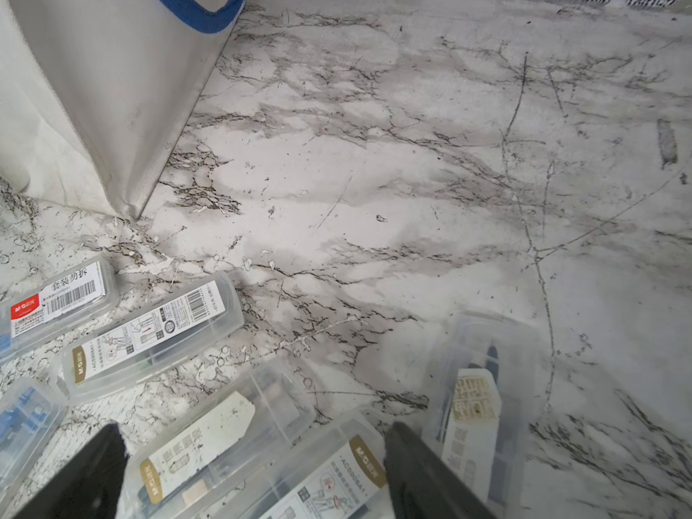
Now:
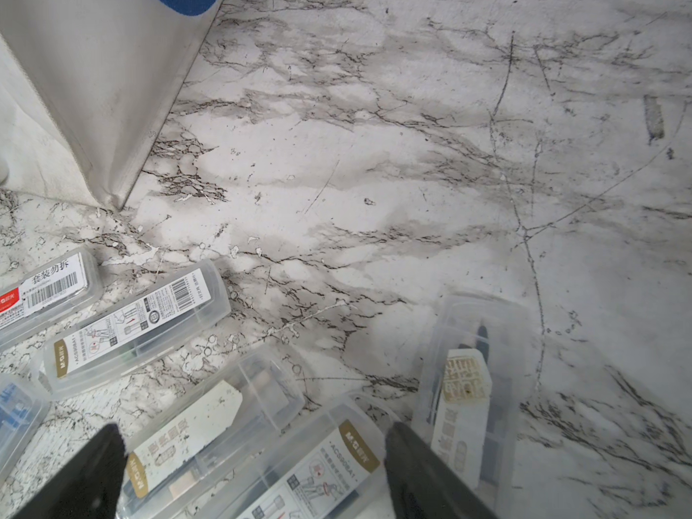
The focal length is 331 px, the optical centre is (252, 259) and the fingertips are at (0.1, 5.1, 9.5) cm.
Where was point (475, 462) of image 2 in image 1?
[484, 481]
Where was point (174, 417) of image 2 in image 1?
[188, 426]
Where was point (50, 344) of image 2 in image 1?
[69, 350]
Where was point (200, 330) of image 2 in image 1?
[214, 341]
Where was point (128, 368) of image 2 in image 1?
[143, 375]
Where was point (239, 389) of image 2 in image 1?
[252, 400]
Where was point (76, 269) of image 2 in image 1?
[94, 277]
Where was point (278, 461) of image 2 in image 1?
[289, 473]
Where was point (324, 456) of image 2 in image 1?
[334, 470]
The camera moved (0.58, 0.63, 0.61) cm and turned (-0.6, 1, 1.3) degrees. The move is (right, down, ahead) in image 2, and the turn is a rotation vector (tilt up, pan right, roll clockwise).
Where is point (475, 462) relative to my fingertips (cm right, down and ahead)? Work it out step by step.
In image 1: (484, 481)
Lens distortion: small
Without the rotation = (484, 481) rotated by (0.6, -1, -1.3) degrees = (479, 468)
Parallax in y = 468 - 462 = 6 px, too small to triangulate
Estimated depth: about 17.4 cm
Right of the camera: about 11.8 cm
Down from the camera: about 10.0 cm
Offset = (right, down, depth) - fingertips = (11.8, 10.0, 17.4) - (0.1, 5.1, 9.5) = (11.7, 4.9, 7.9) cm
Is that point where the fingertips would close? no
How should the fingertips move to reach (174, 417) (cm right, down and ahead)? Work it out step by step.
In image 1: (188, 426)
Lens distortion: small
Without the rotation = (188, 426) rotated by (0.6, -1, -1.3) degrees = (186, 424)
Parallax in x = 186 - 174 = 12 px
Pixels from centre = 186 - 252 = -66 px
Depth = (focal length * move right - pixels from centre * move ahead) / parallax = (331 * 0.58 - (-66) * 0.61) / 12 = (191.98 - (-40.26)) / 12 = 232.24 / 12 = 19.4 cm
Right of the camera: about -4.6 cm
Down from the camera: about 8.6 cm
Offset = (right, down, depth) - fingertips = (-4.6, 8.6, 19.4) - (0.1, 5.1, 9.5) = (-4.7, 3.5, 9.9) cm
Is that point where the fingertips would close? no
